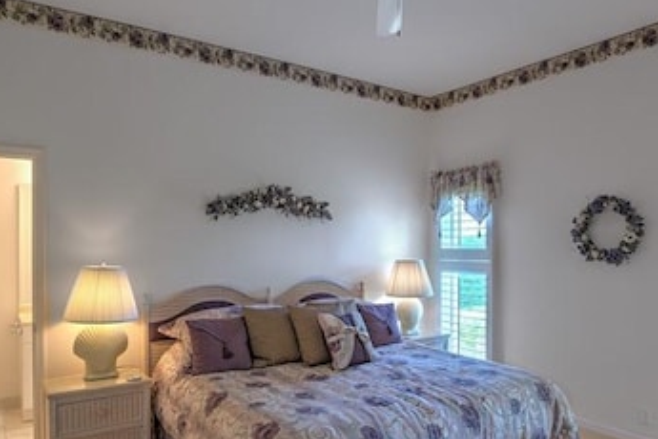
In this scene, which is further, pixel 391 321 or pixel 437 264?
pixel 437 264

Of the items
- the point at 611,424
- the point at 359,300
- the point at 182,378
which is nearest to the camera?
the point at 182,378

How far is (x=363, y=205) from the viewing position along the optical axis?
4.90 m

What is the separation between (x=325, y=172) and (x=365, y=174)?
448 mm

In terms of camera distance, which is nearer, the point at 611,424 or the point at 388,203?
the point at 611,424

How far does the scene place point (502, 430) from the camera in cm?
274

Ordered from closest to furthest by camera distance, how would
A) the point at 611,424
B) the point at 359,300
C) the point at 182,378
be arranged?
the point at 182,378 < the point at 611,424 < the point at 359,300

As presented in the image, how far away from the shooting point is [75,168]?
3557 millimetres

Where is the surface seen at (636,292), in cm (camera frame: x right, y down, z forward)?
(221, 53, 371)

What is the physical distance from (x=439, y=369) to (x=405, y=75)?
2.68 meters

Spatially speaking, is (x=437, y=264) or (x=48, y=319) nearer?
(x=48, y=319)

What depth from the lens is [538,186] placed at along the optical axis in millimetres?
4385

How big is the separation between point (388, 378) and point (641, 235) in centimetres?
213

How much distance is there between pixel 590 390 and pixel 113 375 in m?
3.46

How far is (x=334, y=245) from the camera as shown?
4.70 m

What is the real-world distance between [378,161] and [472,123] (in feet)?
3.12

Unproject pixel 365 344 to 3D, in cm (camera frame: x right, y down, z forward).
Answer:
(25, 84, 347)

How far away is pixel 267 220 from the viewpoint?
14.2 feet

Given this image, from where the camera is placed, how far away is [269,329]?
11.7 ft

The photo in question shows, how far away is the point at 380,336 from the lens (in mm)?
3909

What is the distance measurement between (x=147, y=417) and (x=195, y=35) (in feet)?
8.74

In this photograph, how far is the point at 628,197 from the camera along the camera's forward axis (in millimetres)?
3780

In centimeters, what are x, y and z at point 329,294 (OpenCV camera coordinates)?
(1, 65, 451)
